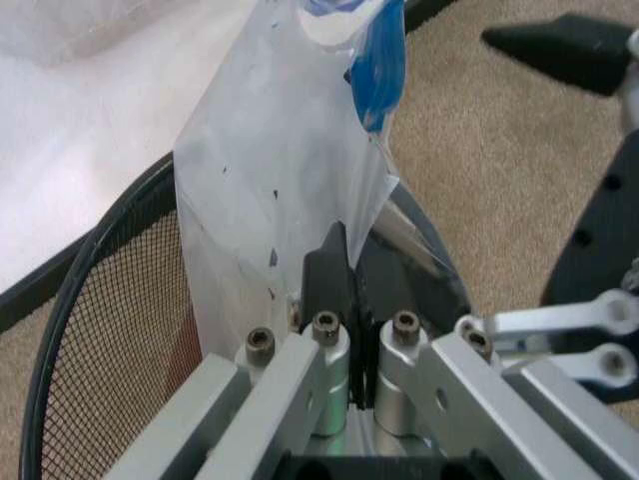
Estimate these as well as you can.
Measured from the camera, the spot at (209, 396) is 7.2 cm away.
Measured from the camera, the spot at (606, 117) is 47.2 cm away.
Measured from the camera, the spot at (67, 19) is 24.7 cm away.
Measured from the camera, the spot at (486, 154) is 47.2 cm away.
